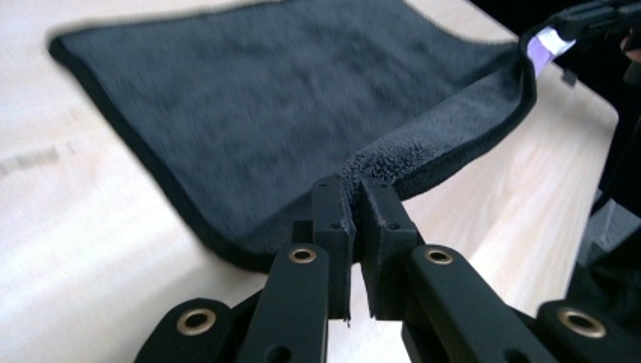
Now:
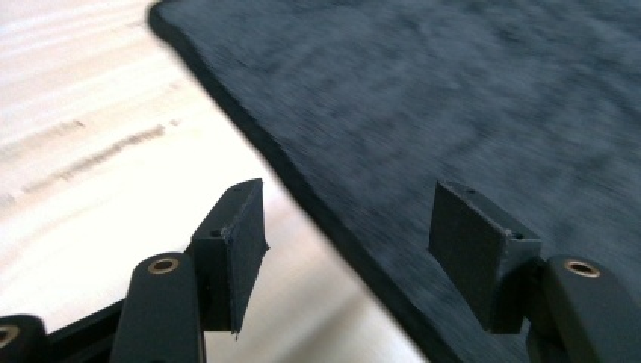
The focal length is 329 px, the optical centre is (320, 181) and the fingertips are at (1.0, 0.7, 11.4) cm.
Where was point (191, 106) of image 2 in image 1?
[88, 132]
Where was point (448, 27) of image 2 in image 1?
[332, 80]
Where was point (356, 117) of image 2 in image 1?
[244, 149]
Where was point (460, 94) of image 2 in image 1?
[335, 135]
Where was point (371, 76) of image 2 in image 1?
[262, 117]
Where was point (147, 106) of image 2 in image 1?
[43, 129]
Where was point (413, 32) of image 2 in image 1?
[303, 83]
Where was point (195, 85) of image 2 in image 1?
[94, 112]
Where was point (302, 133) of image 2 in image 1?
[195, 163]
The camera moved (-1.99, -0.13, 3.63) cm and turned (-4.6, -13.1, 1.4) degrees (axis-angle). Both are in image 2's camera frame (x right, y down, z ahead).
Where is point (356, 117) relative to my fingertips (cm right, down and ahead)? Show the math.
In image 1: (244, 149)
Lens distortion: small
Without the rotation = (244, 149) rotated by (4.6, 13.1, -1.4) degrees = (319, 124)
Parallax in x = 319 - 356 = -37 px
Pixels from centre = 319 - 320 = -1 px
Depth = (focal length · move right - pixels from centre · move ahead) / parallax = (329 · (-1.99) - (-1) · 3.63) / (-37) = (-654.71 - (-3.63)) / (-37) = -651.08 / (-37) = 17.6 cm
Right of the camera = (x - centre x) · depth / focal length = (356 - 320) · 17.6 / 329 = 1.9 cm
Down from the camera = (y - centre y) · depth / focal length = (117 - 181) · 17.6 / 329 = -3.4 cm
From the fingertips = (right, down, depth) - fingertips = (1.9, -3.4, 17.6) - (1.0, 0.7, 11.4) = (0.9, -4.1, 6.2) cm
Between the fingers? no
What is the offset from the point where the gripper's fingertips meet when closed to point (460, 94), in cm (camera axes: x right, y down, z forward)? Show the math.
In image 1: (335, 135)
Lens distortion: small
Without the rotation = (335, 135) rotated by (4.6, 13.1, -1.4) degrees = (412, 104)
Parallax in x = 412 - 460 = -48 px
Pixels from centre = 412 - 320 = 92 px
Depth = (focal length · move right - pixels from centre · move ahead) / parallax = (329 · (-1.99) - 92 · 3.63) / (-48) = (-654.71 - 333.96) / (-48) = -988.67 / (-48) = 20.6 cm
Right of the camera = (x - centre x) · depth / focal length = (460 - 320) · 20.6 / 329 = 8.8 cm
Down from the camera = (y - centre y) · depth / focal length = (94 - 181) · 20.6 / 329 = -5.4 cm
From the fingertips = (right, down, depth) - fingertips = (8.8, -5.4, 20.6) - (1.0, 0.7, 11.4) = (7.8, -6.1, 9.2) cm
Between the fingers? no
